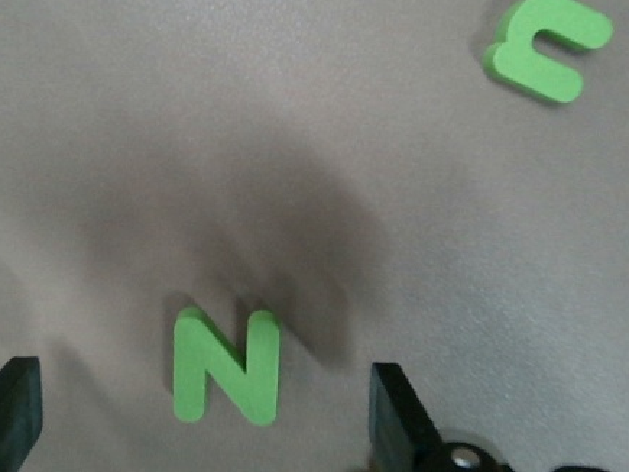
finger-to-green curved letter located at (522, 29) gap - 0.130m
